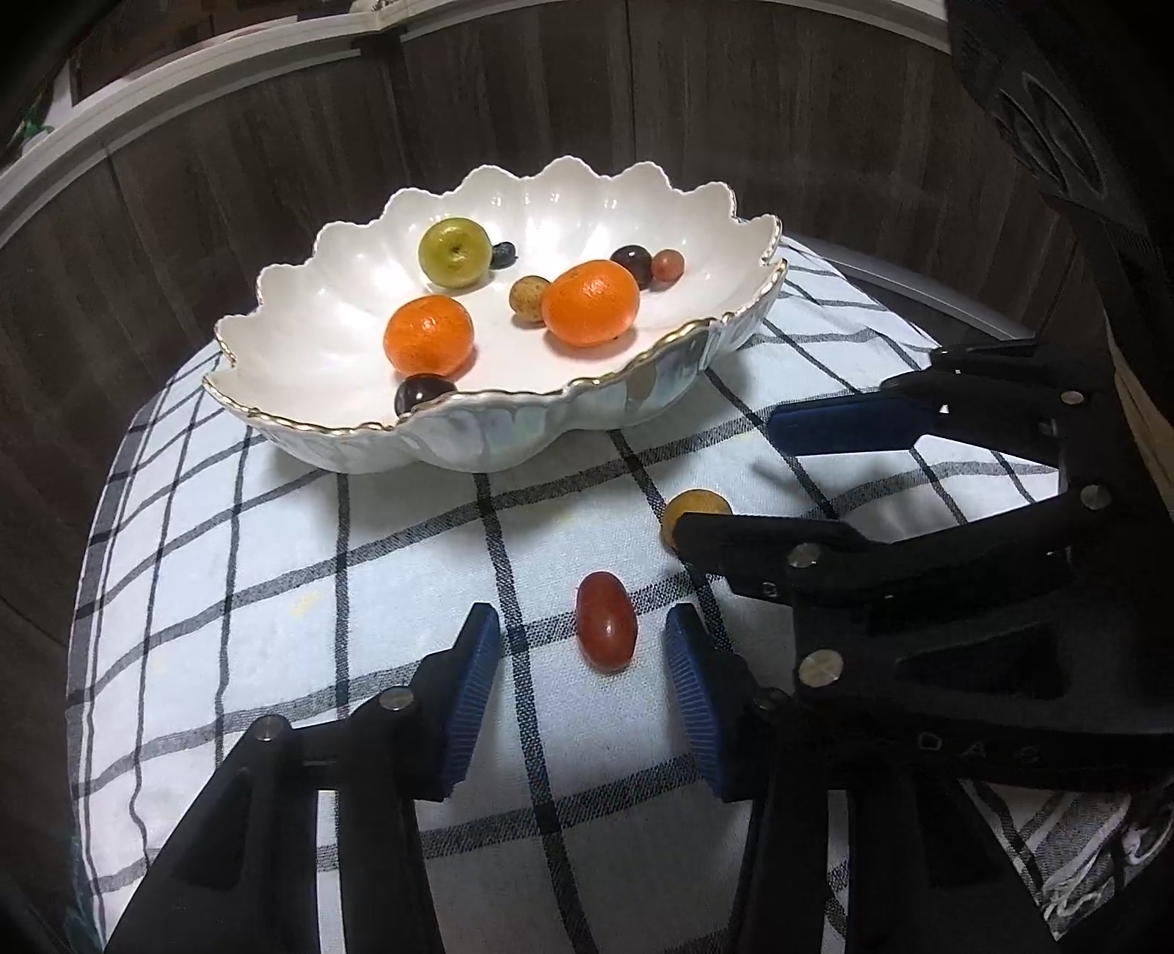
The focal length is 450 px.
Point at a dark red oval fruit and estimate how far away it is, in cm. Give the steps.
Pixel: (605, 617)
Opposite edges: (576, 627), (634, 615)
Size in the image = sqrt((634 - 576)^2 + (627 - 615)^2) = 59 px
True size: about 1.7 cm
Depth = focal length * true size / size in the image = 450 * 1.7 / 59 = 13.0 cm
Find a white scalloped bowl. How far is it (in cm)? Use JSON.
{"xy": [307, 376], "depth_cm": 20.1}
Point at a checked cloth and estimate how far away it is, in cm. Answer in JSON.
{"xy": [246, 581], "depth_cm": 15.1}
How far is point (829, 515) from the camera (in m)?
0.152
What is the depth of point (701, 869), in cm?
8.6
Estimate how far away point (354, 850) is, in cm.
4.1
